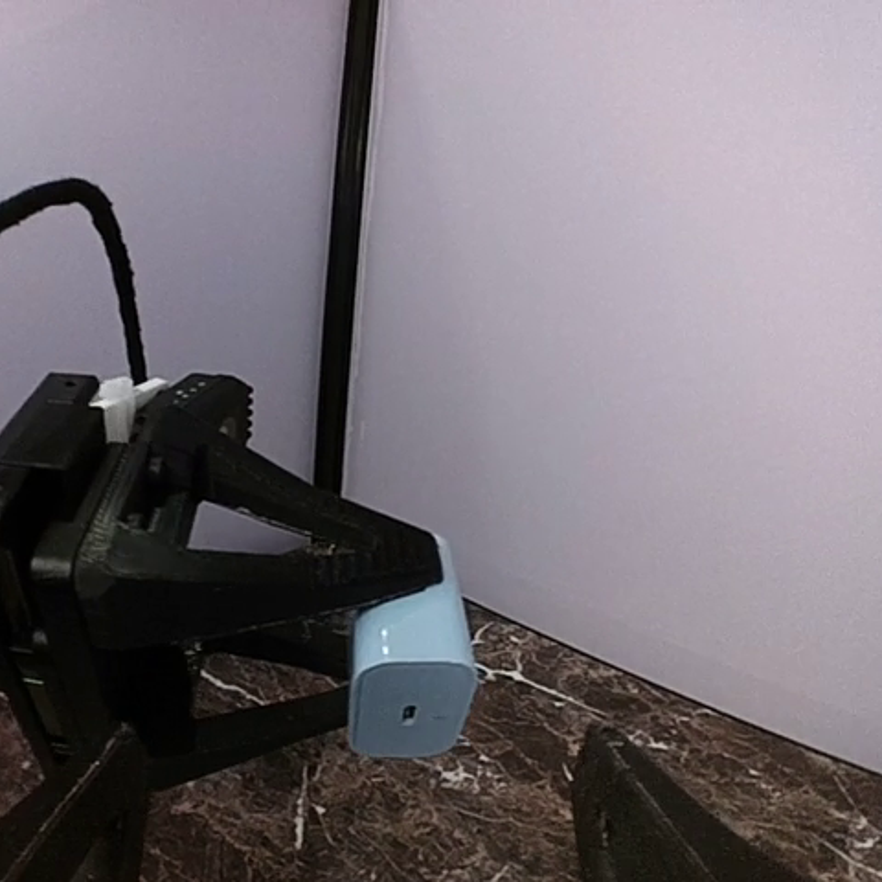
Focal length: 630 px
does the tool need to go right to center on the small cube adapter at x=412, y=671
Yep.
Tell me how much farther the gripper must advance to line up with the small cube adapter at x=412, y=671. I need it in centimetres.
3.1cm.
